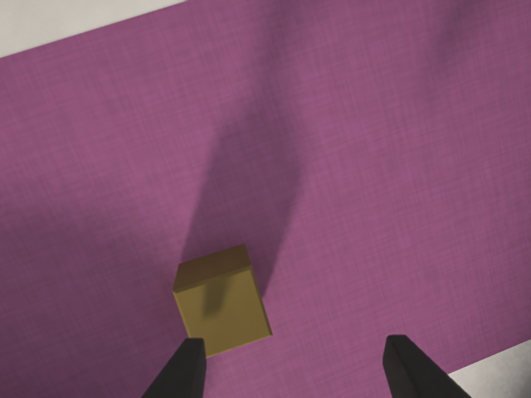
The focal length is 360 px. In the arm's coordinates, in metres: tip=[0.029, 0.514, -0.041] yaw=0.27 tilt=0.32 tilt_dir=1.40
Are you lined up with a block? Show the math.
Block: at (221, 300)
Where the gripper would land: (273, 295)
Offset right in the image ≈ -0.024 m
Offset up in the image ≈ 0.014 m
Image right, in the arm's axes = (cos(yaw), sin(yaw)) = (cos(0.27), sin(0.27)) = (0.964, 0.267)
Image up, in the arm's axes = (-sin(yaw), cos(yaw)) = (-0.267, 0.964)
Move = offset right × image right + offset up × image up = -0.024 × (0.964, 0.267) + 0.014 × (-0.267, 0.964) = (-0.027, 0.007) m
New position = tip + move = (0.029, 0.514) + (-0.027, 0.007) = (0.002, 0.521) m
Distance to move = √((-0.027)² + 0.007²) = 0.028 m
Lined up (within 0.02 m)? 0.028 ≥ 0.02, so no
